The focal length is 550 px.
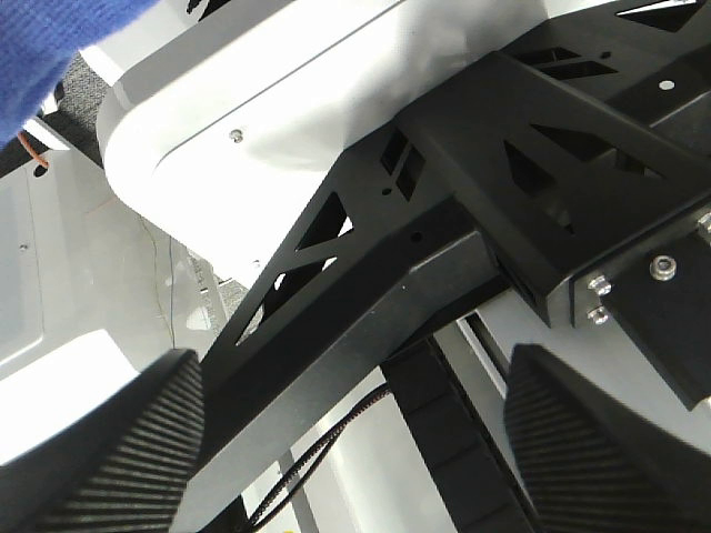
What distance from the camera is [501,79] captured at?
1.143 ft

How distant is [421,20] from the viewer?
35.4 cm

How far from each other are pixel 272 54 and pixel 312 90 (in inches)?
1.45

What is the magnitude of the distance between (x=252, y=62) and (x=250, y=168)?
0.083 meters

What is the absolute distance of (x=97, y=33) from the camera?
0.108 m

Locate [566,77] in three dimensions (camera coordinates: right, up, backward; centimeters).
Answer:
(13.3, 10.4, -34.7)

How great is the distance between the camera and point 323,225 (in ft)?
1.254

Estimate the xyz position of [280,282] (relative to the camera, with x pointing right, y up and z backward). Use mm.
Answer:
(-47, -26, -351)

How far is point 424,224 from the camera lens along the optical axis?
30.8cm

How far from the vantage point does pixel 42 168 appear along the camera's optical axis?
84.5 cm

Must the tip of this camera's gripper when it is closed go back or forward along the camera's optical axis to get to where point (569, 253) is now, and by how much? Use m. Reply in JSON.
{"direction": "forward", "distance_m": 0.105}

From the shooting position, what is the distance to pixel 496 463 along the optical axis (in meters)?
0.323

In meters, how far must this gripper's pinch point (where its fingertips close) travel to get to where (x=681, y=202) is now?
0.168

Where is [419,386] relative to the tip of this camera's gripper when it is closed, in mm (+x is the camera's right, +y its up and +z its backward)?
(41, -59, -224)

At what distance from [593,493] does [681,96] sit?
0.262 m

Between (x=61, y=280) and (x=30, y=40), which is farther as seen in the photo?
(x=61, y=280)

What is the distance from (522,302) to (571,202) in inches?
4.60

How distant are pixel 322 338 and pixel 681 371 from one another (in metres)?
0.162

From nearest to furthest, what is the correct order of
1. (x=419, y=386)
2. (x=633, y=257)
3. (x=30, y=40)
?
(x=30, y=40) → (x=633, y=257) → (x=419, y=386)

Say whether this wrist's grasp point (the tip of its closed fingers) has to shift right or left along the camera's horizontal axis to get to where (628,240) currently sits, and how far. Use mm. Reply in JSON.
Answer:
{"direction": "right", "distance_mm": 109}

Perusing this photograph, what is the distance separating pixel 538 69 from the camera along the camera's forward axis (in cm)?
35.4

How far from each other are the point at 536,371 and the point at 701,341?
14.5 centimetres

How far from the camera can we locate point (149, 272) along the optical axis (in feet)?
3.013

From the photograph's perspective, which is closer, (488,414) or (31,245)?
(488,414)

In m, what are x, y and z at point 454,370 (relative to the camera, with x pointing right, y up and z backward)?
(0.071, -0.090, -0.384)

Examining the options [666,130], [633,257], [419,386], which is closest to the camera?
[633,257]
